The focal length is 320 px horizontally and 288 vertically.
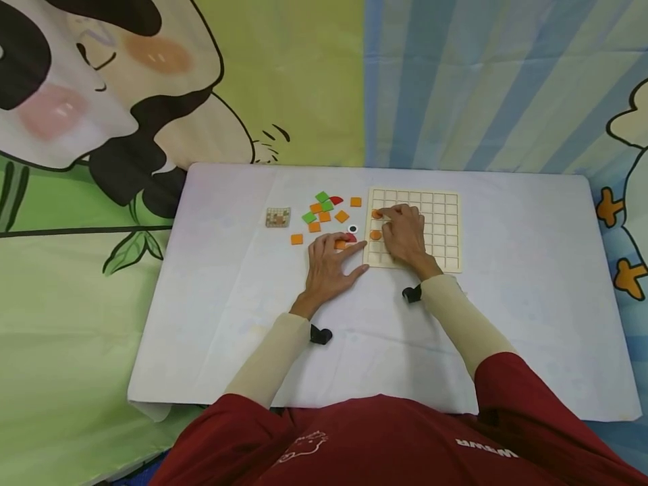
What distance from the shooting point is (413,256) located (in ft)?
1.97

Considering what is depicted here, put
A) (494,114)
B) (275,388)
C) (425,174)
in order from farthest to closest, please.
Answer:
(425,174) > (494,114) > (275,388)

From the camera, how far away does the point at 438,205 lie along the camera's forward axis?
0.73m

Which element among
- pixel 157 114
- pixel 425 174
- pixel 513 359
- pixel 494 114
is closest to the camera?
pixel 513 359

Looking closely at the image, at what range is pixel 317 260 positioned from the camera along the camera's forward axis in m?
0.67

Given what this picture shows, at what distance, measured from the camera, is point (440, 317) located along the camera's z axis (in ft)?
1.66

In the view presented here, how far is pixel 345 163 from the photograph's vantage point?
768mm

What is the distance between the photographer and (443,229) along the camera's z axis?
70.8 centimetres

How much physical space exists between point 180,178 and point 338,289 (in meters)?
0.49

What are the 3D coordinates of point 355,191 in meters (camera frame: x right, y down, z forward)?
(0.077, -0.138, 0.764)

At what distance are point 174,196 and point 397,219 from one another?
525mm

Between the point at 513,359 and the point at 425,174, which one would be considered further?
the point at 425,174

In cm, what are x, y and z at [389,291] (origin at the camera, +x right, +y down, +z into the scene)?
(14.2, 11.5, 66.7)

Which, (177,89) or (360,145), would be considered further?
(360,145)

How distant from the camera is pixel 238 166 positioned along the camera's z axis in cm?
82.3

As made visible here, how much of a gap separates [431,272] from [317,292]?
22.7 centimetres

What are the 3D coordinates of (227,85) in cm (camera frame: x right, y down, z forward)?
(-16.7, -30.7, 58.1)

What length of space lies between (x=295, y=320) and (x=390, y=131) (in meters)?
0.45

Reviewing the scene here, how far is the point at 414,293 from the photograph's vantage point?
608mm

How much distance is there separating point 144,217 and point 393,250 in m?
0.53

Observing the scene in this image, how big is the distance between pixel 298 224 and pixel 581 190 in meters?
0.69

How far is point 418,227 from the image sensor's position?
0.64m

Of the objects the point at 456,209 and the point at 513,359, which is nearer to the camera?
the point at 513,359
